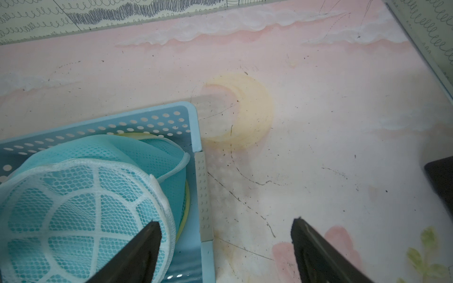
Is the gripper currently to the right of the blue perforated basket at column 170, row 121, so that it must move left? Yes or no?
Yes.
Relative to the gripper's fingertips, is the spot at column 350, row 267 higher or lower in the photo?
Lower.
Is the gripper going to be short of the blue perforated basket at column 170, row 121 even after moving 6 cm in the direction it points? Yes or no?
Yes.
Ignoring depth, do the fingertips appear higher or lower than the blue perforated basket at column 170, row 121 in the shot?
Lower.
